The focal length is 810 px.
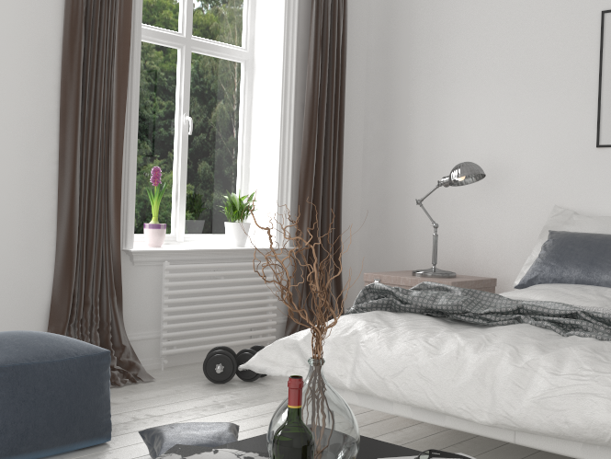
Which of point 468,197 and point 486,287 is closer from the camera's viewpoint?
point 486,287

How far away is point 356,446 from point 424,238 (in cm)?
385

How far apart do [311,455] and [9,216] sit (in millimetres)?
2897

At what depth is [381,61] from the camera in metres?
5.86

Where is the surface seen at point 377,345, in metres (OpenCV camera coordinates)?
(0.26, 0.42, 2.97)

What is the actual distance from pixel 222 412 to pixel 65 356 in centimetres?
92

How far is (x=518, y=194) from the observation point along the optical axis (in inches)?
201

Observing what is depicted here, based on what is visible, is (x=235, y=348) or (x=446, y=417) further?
(x=235, y=348)

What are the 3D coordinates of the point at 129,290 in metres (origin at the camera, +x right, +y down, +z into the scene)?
(-0.97, 0.33, 4.55)

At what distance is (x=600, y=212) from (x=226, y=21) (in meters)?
2.70

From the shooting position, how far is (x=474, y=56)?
5.33 m

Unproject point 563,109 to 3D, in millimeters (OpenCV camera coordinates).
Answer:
(1579, -736, 4894)

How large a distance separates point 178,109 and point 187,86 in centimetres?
16

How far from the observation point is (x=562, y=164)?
4.90 metres

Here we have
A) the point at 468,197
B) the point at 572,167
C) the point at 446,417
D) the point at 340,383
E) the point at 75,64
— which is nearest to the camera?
the point at 446,417

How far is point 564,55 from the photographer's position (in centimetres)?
489

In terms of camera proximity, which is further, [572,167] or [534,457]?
[572,167]

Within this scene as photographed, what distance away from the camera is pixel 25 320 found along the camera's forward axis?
411 centimetres

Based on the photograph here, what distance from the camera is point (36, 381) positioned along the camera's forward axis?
2937 mm

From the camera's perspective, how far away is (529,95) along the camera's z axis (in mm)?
5050

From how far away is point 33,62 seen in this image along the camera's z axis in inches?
160

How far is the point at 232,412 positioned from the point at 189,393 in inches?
17.1

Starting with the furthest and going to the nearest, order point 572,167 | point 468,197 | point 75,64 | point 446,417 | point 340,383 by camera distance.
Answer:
point 468,197
point 572,167
point 75,64
point 340,383
point 446,417
